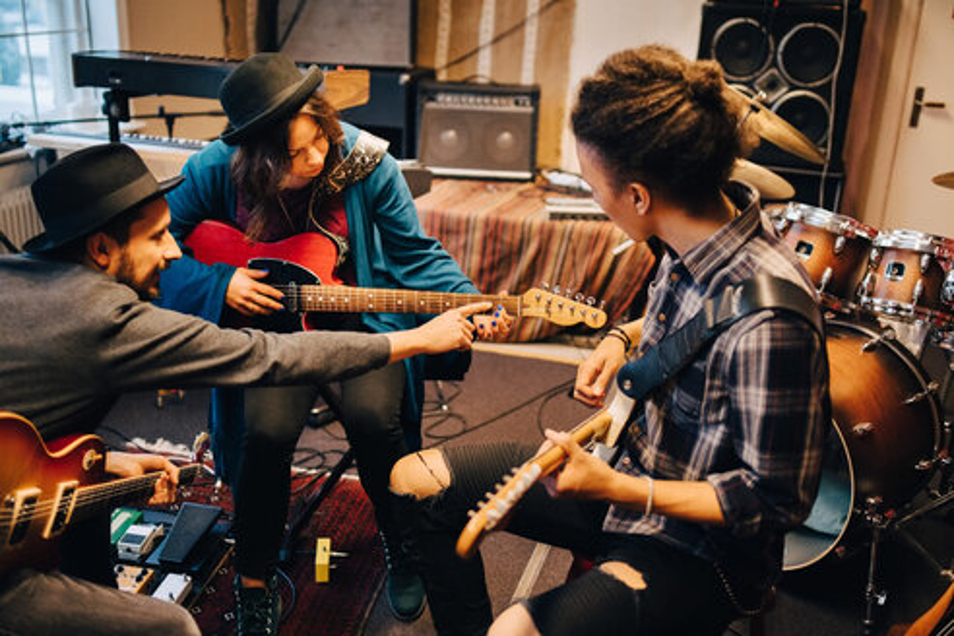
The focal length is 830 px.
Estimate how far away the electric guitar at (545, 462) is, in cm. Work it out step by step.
Opposite edges: (456, 543), (634, 401)
Actual size: about 32.4 cm
Apparent size = sqrt((634 - 456)^2 + (543 - 401)^2) = 228 px
Distance = focal length * actual size / apparent size = 830 * 32.4 / 228 = 117.9 cm
